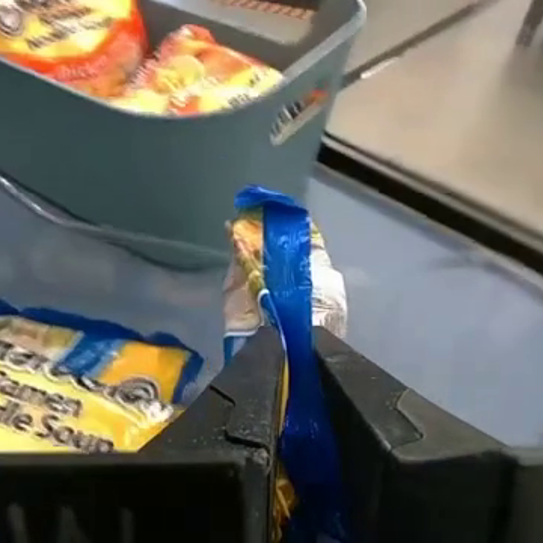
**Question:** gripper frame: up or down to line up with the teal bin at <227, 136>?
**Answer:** Move up.

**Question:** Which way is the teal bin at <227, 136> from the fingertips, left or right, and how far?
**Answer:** Roughly 24 mm left.

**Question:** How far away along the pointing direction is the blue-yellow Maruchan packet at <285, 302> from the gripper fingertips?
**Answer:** 6 mm.

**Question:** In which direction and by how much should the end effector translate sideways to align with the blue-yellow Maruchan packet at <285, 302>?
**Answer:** Looks like 4 mm left.

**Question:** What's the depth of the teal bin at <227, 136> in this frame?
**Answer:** It's about 218 mm away.

